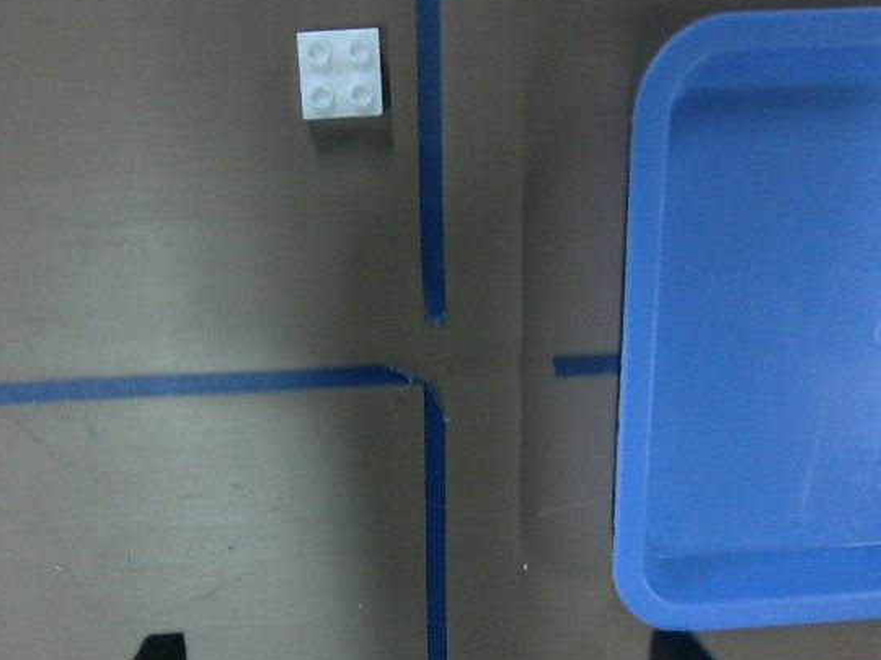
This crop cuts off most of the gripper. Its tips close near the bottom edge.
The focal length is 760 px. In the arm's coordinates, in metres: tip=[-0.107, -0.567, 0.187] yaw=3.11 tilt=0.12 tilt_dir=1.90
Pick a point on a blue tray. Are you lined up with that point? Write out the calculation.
Blue tray: pixel (748, 460)
Spot straight below the gripper: (374, 398)
Gap right in the image ≈ 0.182 m
Gap up in the image ≈ -0.037 m
Image right, in the arm's axes = (cos(yaw), sin(yaw)) = (cos(3.11), sin(3.11)) = (-1.000, 0.032)
Image up, in the arm's axes = (-sin(yaw), cos(yaw)) = (-0.032, -1.000)
Move = gap right × image right + gap up × image up = 0.182 × (-1.000, 0.032) + (-0.037) × (-0.032, -1.000) = (-0.181, 0.043) m
Goal = tip + move = (-0.107, -0.567) + (-0.181, 0.043) = (-0.288, -0.524) m
Distance to move = √((-0.181)² + 0.043²) = 0.186 m
Lined up (within 0.02 m)? 0.186 ≥ 0.02, so no
